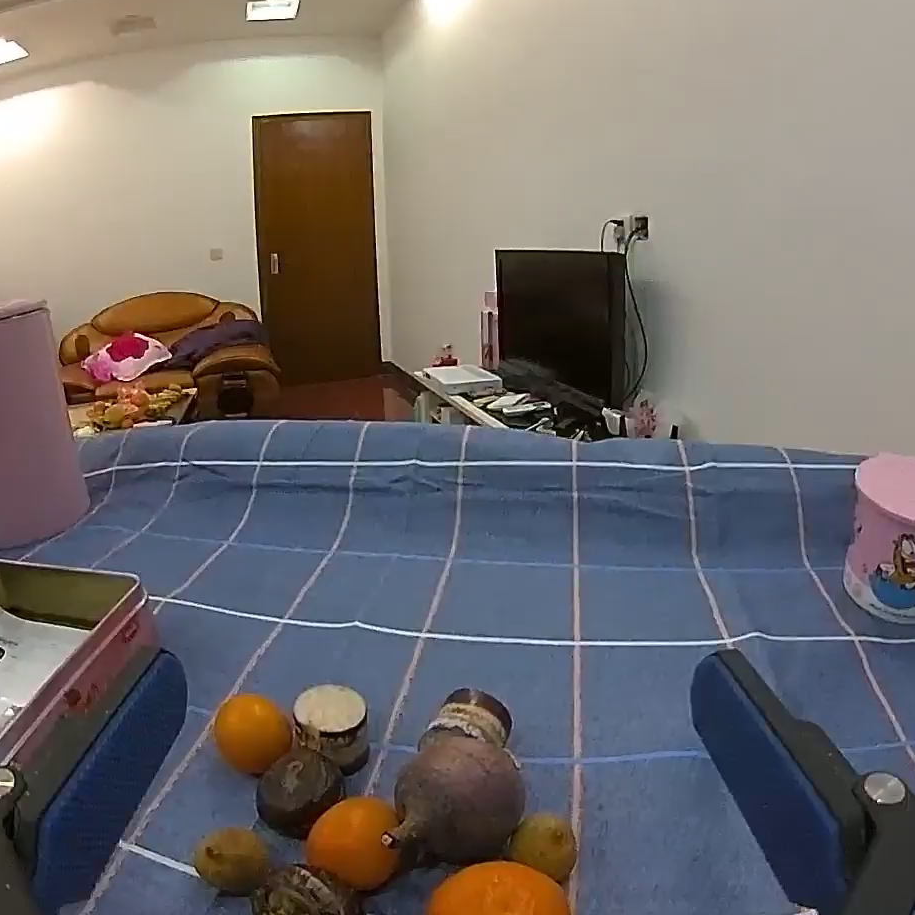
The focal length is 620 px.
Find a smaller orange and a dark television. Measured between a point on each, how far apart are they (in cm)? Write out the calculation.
Smaller orange: at (348, 836), depth ≈ 18.7 cm
Dark television: at (559, 303), depth ≈ 183.0 cm
Offset across the image ≈ 77.8 cm
Depth offset = 183.0 - 18.7 = 164.3 cm
Distance = √(offset across the image² + depth offset²) = √(77.8² + 164.3²) = 181.8 cm
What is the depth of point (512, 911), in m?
0.152
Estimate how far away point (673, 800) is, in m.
0.219
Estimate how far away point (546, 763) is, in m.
0.251
